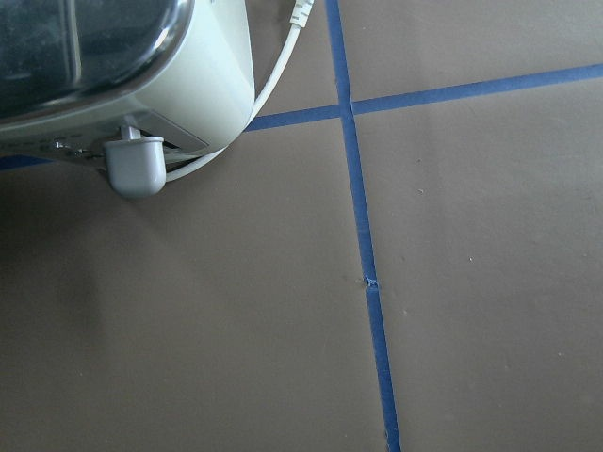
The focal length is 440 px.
the spot at pixel 251,52 z-depth: 310 mm
the spot at pixel 527,105 z-depth: 327 mm
the spot at pixel 152,124 z-depth: 206 mm
the spot at pixel 250,281 z-depth: 340 mm
